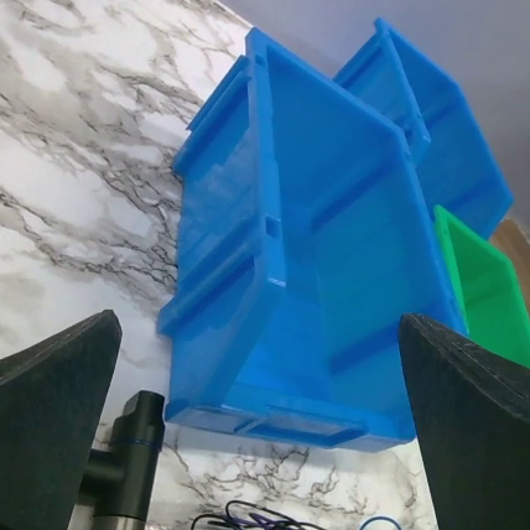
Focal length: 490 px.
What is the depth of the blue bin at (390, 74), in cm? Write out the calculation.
Physical size ≈ 24.2 cm
Edge pixels: (368, 41), (495, 224)
Size in pixels = √((495 - 368)² + (224 - 41)²) = 223 px
Distance from the camera = focal length × physical size / size in pixels = 490 × 24.2 / 223 = 53.2 cm
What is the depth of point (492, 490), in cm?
8.6
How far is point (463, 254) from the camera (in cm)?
49.1
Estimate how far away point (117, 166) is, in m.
0.336
